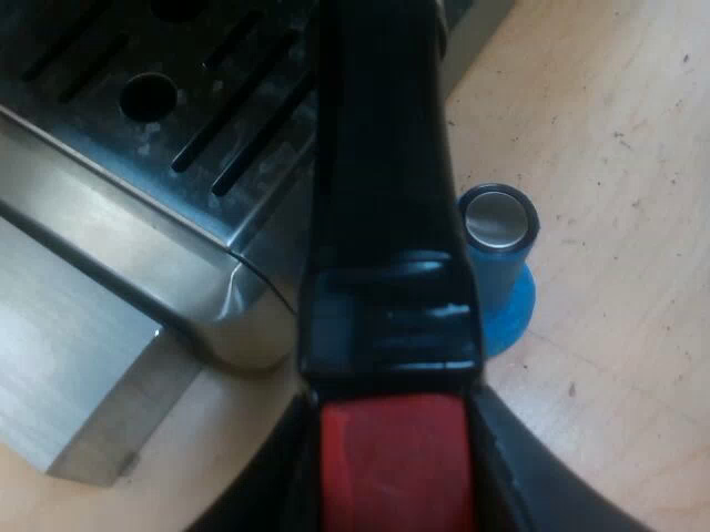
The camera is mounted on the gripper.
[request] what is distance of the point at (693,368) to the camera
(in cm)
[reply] 24.9 cm.
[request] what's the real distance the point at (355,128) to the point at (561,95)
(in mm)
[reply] 209 mm.
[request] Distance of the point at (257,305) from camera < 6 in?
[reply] Nope.
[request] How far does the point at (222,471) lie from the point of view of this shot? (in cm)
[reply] 23.7 cm.
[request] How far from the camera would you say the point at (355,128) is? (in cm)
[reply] 11.1 cm.
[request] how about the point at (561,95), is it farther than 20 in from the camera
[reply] Nope.
